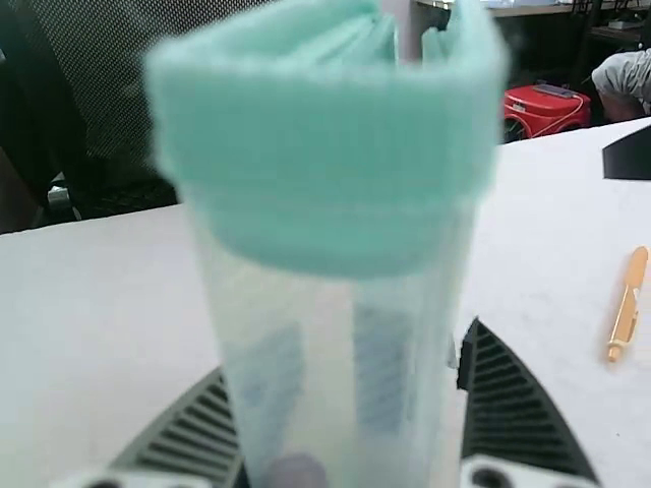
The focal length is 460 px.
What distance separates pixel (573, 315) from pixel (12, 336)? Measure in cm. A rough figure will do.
39 cm.
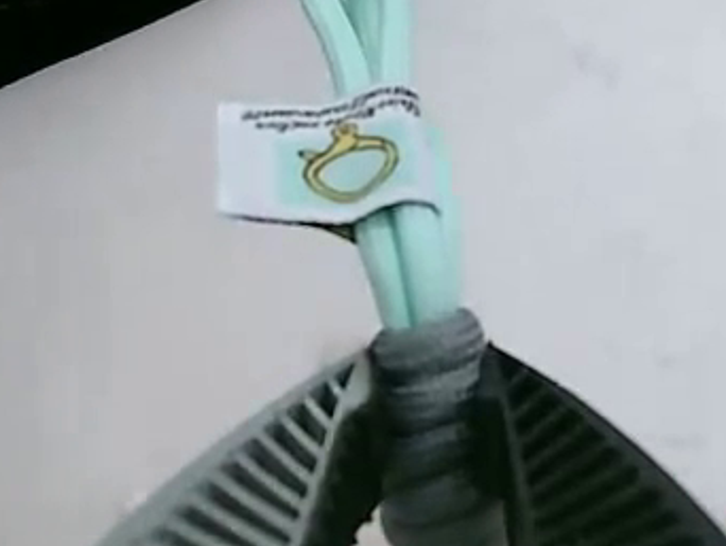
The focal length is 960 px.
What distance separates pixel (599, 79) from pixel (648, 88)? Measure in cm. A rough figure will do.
2 cm.
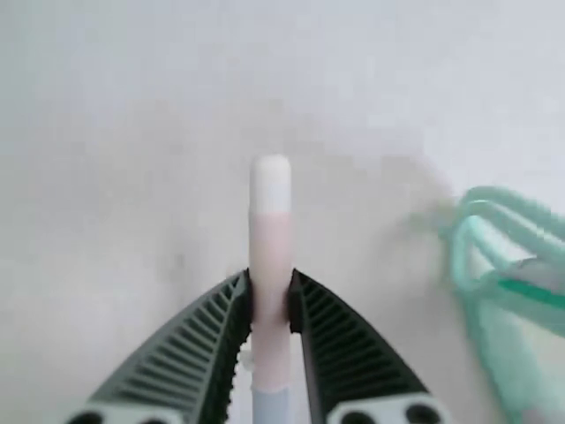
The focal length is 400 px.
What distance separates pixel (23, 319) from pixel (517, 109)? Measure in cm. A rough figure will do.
26 cm.
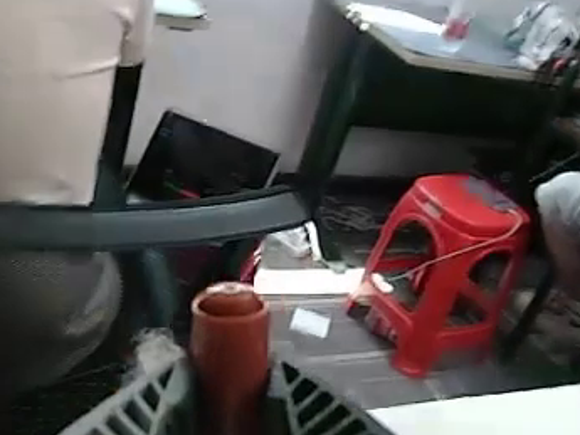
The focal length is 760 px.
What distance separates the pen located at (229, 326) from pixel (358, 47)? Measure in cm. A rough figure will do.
232 cm.
